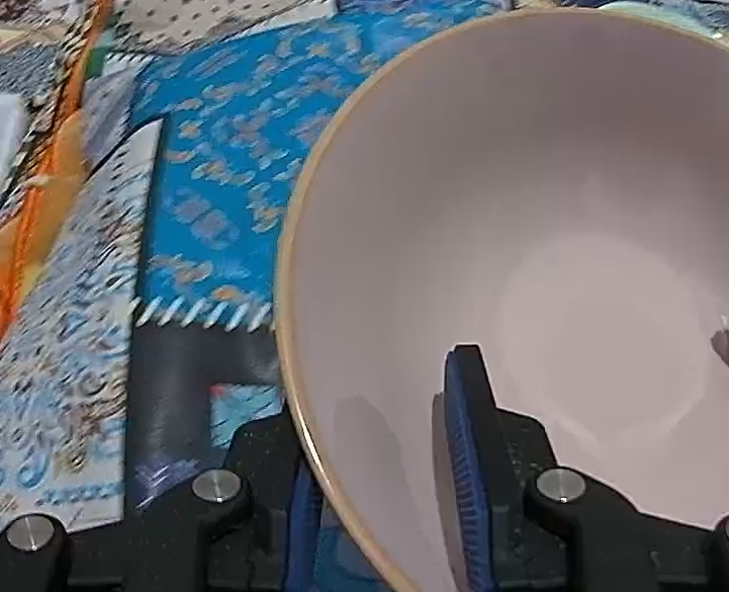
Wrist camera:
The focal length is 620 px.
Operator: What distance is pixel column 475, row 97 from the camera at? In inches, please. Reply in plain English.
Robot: Pixel column 475, row 97 sits 5.3 inches from the camera.
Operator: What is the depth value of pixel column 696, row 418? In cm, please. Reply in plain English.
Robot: Pixel column 696, row 418 lies at roughly 14.4 centimetres from the camera.
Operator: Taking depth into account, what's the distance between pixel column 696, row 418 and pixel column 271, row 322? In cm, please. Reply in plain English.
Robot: The distance from pixel column 696, row 418 to pixel column 271, row 322 is 18.9 centimetres.
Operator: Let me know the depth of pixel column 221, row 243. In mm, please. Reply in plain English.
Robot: The estimated depth of pixel column 221, row 243 from the camera is 297 millimetres.
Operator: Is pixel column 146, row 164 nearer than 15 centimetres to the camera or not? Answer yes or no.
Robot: no
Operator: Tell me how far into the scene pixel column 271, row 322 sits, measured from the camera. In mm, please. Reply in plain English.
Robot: Along the camera's viewing axis, pixel column 271, row 322 is 281 millimetres out.
